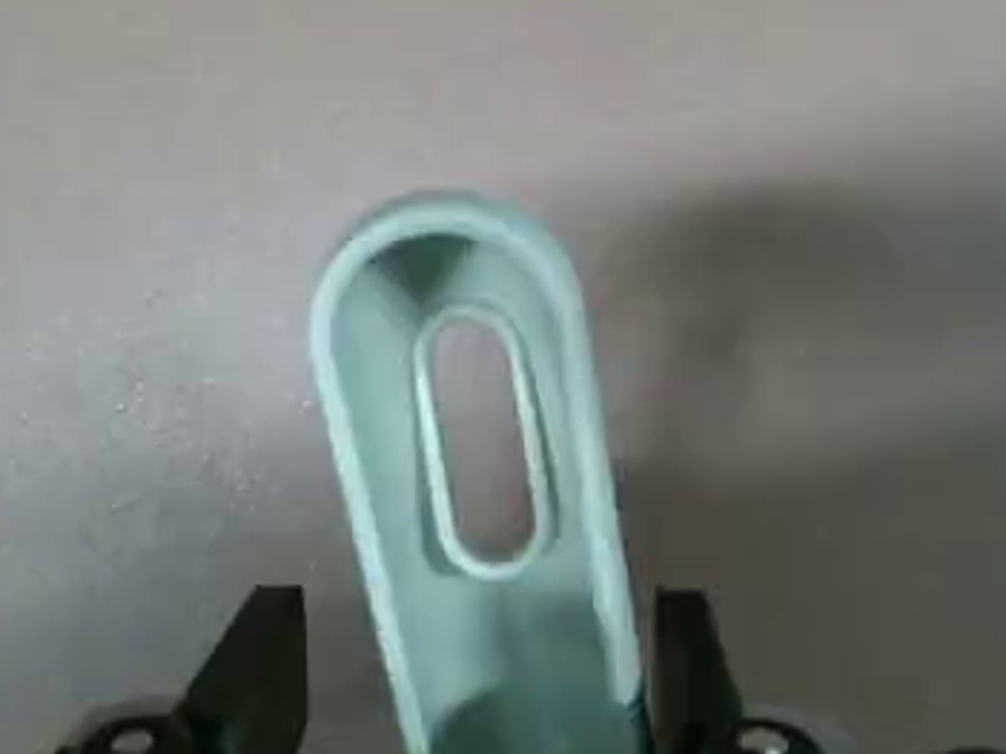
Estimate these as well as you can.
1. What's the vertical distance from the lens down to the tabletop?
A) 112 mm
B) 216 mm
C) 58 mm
B)
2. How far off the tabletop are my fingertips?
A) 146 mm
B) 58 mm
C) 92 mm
B)
